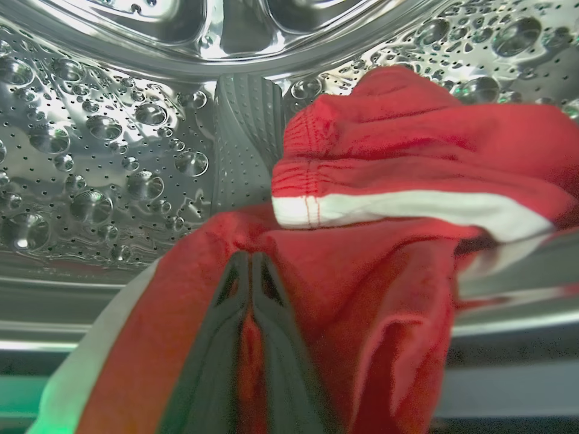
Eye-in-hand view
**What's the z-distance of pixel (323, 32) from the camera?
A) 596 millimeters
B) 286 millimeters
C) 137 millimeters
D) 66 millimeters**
B

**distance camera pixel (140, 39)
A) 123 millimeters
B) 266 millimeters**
B

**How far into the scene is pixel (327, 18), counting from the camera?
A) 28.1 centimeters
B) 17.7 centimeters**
A

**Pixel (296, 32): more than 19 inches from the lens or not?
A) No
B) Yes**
A

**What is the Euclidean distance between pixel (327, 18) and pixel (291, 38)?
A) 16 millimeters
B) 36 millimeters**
B

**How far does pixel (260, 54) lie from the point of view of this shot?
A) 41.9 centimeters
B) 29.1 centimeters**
B

